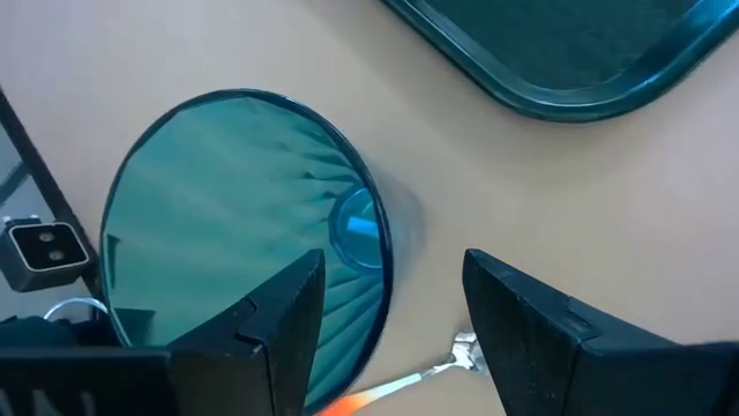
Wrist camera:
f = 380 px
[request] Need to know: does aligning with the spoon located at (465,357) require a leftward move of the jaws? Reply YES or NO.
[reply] NO
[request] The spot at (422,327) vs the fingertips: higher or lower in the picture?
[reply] lower
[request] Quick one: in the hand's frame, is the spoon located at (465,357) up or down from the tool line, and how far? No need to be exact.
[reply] down: 5 in
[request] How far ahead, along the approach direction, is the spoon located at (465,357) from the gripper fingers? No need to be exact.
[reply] 4 in
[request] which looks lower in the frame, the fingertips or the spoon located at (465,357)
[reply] the spoon located at (465,357)
